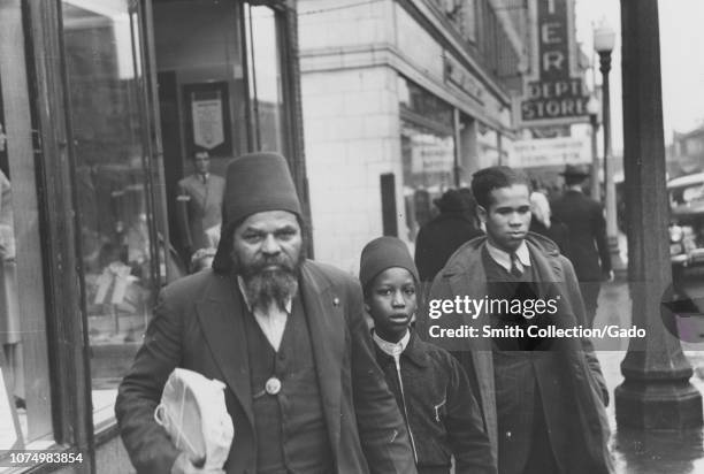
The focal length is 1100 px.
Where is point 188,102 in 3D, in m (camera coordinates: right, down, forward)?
(-1.54, -1.26, 10.38)

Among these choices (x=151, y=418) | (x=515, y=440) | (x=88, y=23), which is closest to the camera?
(x=151, y=418)

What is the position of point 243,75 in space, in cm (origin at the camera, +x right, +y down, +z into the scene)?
(-96, -143, 974)

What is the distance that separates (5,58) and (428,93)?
5.00 metres

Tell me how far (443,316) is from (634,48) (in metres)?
2.97

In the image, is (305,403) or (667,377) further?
(667,377)

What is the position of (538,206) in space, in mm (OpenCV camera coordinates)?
(1260, -205, 7422)

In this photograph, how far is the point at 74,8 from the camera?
20.1ft

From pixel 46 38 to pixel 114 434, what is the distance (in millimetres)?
2069

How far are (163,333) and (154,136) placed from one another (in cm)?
422

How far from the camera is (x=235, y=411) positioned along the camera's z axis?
3002mm

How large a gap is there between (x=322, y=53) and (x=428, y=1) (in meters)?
1.53

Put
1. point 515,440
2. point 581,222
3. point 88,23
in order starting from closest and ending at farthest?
1. point 515,440
2. point 88,23
3. point 581,222

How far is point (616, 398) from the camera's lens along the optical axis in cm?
706

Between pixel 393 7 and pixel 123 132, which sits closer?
pixel 123 132

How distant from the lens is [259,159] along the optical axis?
10.4 feet

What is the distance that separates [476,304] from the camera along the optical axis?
14.8ft

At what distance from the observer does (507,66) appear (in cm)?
691

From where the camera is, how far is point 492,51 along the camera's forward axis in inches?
282

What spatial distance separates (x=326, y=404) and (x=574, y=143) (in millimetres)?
4849

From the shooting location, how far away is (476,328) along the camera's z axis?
176 inches

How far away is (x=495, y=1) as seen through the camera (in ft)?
20.3

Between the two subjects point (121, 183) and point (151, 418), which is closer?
point (151, 418)
